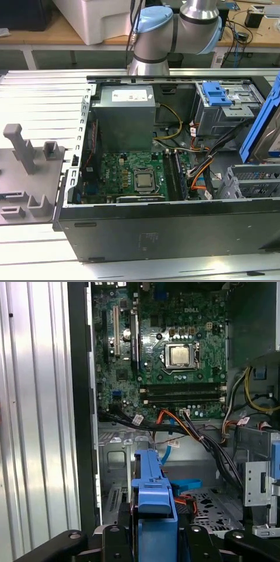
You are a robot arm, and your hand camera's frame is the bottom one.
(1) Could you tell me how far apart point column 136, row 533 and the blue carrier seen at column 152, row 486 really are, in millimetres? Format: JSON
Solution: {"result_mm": 30}
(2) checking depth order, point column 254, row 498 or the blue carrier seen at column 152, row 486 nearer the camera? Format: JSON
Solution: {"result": "blue carrier seen at column 152, row 486"}
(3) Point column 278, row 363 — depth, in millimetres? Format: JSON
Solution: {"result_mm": 413}
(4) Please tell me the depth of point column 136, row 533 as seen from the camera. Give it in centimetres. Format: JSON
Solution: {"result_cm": 13.0}
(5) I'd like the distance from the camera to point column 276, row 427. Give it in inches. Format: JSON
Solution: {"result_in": 16.9}
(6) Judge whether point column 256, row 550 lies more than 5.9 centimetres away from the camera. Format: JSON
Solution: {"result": true}
